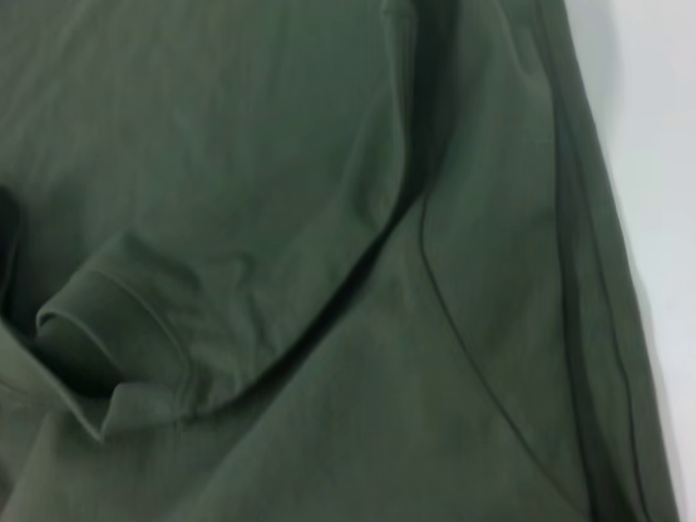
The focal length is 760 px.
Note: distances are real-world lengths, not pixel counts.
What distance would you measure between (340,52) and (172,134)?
8.6 centimetres

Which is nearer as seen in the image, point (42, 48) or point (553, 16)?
point (553, 16)

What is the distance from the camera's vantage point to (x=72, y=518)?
0.276 metres

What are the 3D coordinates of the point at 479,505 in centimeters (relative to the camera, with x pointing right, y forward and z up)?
(3.7, 21.3, -6.8)

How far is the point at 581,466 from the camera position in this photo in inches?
8.14

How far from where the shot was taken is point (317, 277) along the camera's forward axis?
0.271 meters

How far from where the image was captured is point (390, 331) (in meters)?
0.249

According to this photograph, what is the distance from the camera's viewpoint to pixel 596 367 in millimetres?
216

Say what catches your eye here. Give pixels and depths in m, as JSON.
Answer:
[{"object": "shirt", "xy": [292, 265], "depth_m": 0.279}]

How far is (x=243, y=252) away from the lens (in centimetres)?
29.3

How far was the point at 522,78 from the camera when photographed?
263 millimetres

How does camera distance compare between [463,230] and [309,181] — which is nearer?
[463,230]

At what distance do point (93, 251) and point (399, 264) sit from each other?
5.85 inches

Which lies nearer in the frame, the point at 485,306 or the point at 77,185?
the point at 485,306

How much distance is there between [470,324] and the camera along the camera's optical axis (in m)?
0.237

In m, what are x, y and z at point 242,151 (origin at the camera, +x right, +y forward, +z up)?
(-0.044, 0.317, 0.046)

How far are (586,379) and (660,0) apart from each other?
133 mm

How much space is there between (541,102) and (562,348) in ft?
0.285
